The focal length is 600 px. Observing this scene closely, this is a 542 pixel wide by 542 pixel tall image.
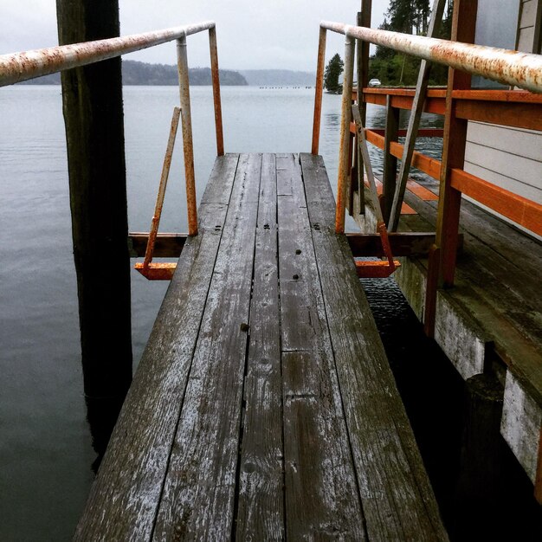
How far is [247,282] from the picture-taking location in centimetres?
281

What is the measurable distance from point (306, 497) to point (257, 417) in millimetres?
358

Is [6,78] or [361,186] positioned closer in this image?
[6,78]

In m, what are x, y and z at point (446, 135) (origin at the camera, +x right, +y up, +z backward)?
(1.09, 0.84, -3.72)

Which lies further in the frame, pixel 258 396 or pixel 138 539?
pixel 258 396

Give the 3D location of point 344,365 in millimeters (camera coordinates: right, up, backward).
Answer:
(255, -331, -2088)

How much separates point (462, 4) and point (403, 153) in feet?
5.09

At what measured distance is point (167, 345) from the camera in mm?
2246

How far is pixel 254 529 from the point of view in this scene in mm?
1408

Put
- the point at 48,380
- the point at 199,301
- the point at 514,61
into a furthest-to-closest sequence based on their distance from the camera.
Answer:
the point at 48,380
the point at 199,301
the point at 514,61

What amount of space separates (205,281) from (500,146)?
424 centimetres

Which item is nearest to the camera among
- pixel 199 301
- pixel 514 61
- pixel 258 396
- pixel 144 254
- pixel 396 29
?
pixel 514 61

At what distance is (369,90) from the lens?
655 cm

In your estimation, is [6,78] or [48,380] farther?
[48,380]

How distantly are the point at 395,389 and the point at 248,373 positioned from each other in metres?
0.50

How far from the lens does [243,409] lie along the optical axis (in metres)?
1.86

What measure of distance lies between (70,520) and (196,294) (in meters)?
2.60

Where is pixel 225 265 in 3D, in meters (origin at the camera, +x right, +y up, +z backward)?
(-0.23, 0.03, -3.02)

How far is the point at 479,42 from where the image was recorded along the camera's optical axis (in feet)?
23.5

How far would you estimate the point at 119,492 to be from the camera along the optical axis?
1.52 metres

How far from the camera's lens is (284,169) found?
5.07m

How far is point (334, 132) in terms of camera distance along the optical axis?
1406 inches

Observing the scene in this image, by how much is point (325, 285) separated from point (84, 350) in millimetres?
1671
